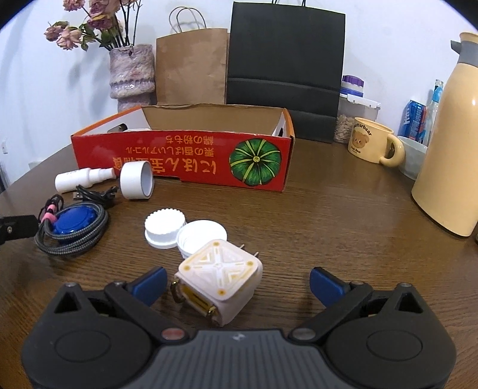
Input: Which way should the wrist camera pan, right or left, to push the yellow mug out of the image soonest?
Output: left
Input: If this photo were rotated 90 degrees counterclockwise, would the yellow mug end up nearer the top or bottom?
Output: top
